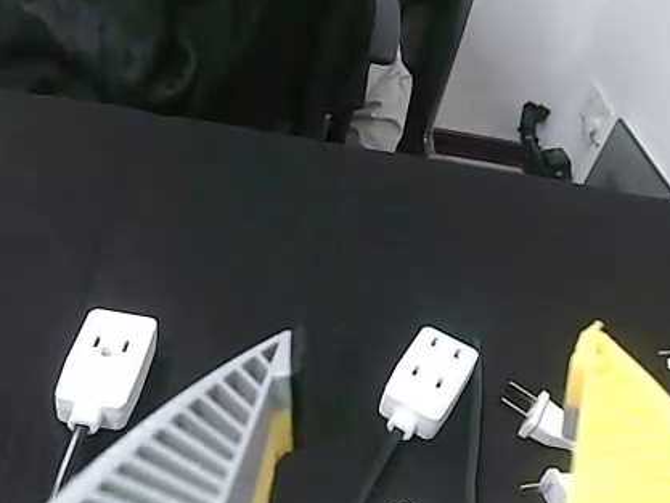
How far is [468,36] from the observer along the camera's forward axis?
4.799 ft

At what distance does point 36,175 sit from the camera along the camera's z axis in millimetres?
403

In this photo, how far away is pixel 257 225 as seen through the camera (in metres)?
0.409

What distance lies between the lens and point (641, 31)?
1.206 m

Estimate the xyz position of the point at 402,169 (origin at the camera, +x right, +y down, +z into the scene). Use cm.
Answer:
(4.5, -5.4, 48.2)

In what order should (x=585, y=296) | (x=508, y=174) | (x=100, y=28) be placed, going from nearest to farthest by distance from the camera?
(x=585, y=296) < (x=508, y=174) < (x=100, y=28)

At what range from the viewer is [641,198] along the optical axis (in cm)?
51.5

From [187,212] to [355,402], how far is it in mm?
148

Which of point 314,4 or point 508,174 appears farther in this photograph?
point 314,4

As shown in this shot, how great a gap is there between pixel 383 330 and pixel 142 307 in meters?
0.118

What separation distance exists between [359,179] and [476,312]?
0.403 feet

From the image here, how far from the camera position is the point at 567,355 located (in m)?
0.380

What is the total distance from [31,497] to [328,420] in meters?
0.119

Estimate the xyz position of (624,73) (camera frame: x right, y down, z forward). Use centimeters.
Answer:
(50.3, -31.0, 125.9)

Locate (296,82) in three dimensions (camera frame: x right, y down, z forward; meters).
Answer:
(-0.036, -0.159, 0.683)

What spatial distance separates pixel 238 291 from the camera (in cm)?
36.7

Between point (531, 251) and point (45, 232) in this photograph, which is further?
point (531, 251)

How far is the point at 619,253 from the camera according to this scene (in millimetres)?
460

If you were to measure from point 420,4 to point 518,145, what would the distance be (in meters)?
0.410

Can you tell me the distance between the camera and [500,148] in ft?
5.303

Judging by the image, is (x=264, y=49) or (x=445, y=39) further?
(x=445, y=39)

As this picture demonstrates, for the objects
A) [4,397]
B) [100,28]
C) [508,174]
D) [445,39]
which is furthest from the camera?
[445,39]

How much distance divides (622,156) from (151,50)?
3.036 feet
